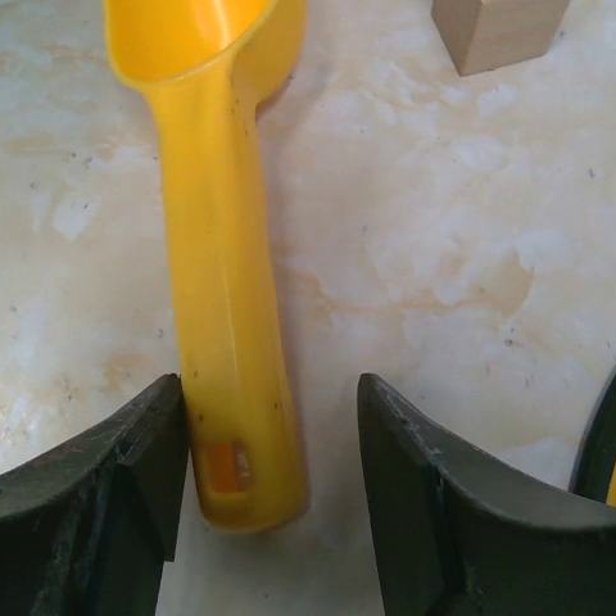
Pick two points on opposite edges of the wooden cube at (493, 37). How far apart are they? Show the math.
Physical size: about 3.4 cm
Edge pixels: (442, 37), (553, 37)
Size in the image = 553 - 442 = 111 px
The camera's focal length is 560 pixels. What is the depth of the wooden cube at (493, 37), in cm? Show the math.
Depth = focal length * physical size / size in the image = 560 * 3.4 / 111 = 17.2 cm
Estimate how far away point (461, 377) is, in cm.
15.2
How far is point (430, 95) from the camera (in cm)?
18.2
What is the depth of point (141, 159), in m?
0.184
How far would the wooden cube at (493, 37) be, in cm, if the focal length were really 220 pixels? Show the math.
Depth = focal length * physical size / size in the image = 220 * 3.4 / 111 = 6.7 cm
